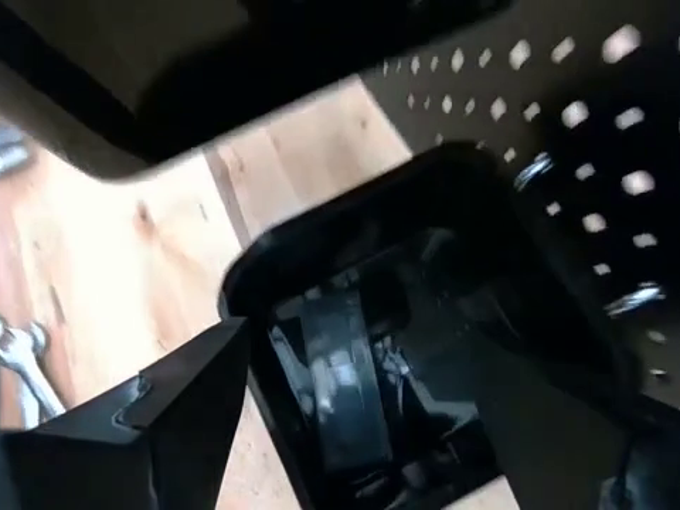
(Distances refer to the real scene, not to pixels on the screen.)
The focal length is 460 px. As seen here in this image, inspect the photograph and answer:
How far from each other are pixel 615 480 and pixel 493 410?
3.2 centimetres

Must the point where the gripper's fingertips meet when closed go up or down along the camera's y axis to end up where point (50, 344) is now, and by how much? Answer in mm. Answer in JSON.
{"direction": "down", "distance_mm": 35}

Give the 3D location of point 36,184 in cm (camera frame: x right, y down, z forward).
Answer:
(-21.1, -4.9, 30.4)

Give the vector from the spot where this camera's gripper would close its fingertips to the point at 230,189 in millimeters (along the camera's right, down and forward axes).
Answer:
(-75, -60, 177)

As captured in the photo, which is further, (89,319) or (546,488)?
(89,319)

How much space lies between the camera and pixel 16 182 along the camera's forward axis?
12.06 inches

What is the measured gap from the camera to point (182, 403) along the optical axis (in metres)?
0.065

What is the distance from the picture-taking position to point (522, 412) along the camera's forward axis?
0.276ft

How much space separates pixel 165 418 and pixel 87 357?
9.34 inches

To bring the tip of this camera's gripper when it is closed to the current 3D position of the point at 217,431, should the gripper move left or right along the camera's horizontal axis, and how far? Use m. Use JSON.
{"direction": "left", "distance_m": 0.027}

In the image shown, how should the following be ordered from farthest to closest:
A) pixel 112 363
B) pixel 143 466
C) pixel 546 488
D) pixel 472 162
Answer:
pixel 112 363, pixel 472 162, pixel 546 488, pixel 143 466

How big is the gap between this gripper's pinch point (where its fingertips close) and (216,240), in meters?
0.186

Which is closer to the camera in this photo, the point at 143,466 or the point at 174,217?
the point at 143,466

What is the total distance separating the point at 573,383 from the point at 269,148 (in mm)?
251

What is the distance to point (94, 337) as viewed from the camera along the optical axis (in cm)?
26.1

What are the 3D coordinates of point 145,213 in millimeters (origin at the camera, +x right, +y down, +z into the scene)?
(-125, -27, 287)

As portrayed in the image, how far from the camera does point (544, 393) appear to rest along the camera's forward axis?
0.253 ft

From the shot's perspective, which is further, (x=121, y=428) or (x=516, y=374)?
(x=516, y=374)

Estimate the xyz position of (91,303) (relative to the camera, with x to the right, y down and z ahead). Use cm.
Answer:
(-15.1, 3.0, 26.9)

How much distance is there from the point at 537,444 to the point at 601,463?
0.015 meters

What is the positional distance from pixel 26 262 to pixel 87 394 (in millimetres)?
101

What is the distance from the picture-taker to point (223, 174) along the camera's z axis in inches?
11.43

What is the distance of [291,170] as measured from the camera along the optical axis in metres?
0.286

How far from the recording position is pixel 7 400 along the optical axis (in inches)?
9.93

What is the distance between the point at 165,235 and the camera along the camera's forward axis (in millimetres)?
279

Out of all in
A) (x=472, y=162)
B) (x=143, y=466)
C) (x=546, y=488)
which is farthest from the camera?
(x=472, y=162)

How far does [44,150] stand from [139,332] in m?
0.161
